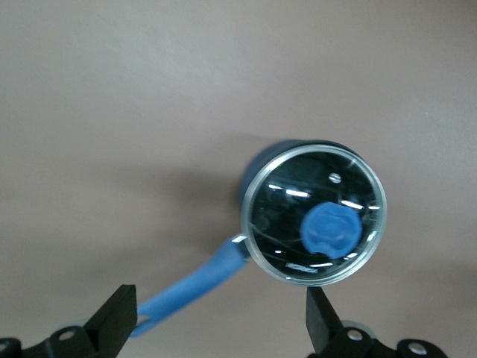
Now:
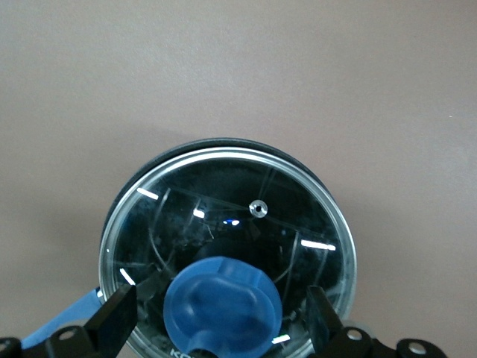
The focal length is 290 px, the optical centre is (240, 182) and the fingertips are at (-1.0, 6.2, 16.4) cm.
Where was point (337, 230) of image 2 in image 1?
[374, 186]
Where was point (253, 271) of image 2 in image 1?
[343, 207]
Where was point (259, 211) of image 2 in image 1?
[336, 179]
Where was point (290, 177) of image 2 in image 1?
[348, 159]
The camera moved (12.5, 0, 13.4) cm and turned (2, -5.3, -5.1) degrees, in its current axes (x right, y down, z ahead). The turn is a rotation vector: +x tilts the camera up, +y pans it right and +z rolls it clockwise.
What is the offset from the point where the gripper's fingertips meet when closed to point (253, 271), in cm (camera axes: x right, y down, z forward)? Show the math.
Match in image 1: (343, 207)
Lens distortion: small
Without the rotation = (343, 207) rotated by (-2, 5.3, 5.1) degrees = (372, 229)
Disparity in x = 372 - 253 = 119 px
Pixels from centre = 372 - 240 = 132 px
Depth = (focal length · move right - pixels from centre · move ahead) / disparity = (290 · 12.5 - 132 · 13.4) / 119 = (3625 - 1768.8) / 119 = 1856.2 / 119 = 15.6 cm
Right of the camera = (x - centre x) · depth / focal length = (253 - 240) · 15.6 / 290 = 0.7 cm
Down from the camera = (y - centre y) · depth / focal length = (271 - 182) · 15.6 / 290 = 4.8 cm
From the fingertips = (right, down, depth) - fingertips = (0.7, 4.8, 15.6) - (-1.0, 6.2, 16.4) = (1.7, -1.4, -0.8) cm
Would closing now pinch that exact spot? maybe
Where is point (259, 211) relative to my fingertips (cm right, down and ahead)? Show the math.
Match in image 1: (336, 179)
Lens distortion: small
Without the rotation = (336, 179) rotated by (-2, 5.3, 5.1) degrees = (366, 199)
Disparity in x = 366 - 259 = 107 px
Pixels from centre = 366 - 240 = 126 px
Depth = (focal length · move right - pixels from centre · move ahead) / disparity = (290 · 12.5 - 126 · 13.4) / 107 = (3625 - 1688.4) / 107 = 1936.6 / 107 = 18.1 cm
Right of the camera = (x - centre x) · depth / focal length = (259 - 240) · 18.1 / 290 = 1.2 cm
Down from the camera = (y - centre y) · depth / focal length = (211 - 182) · 18.1 / 290 = 1.8 cm
From the fingertips = (right, down, depth) - fingertips = (1.2, 1.8, 18.1) - (-1.0, 6.2, 16.4) = (2.2, -4.4, 1.7) cm
Would closing now pinch that exact spot? no
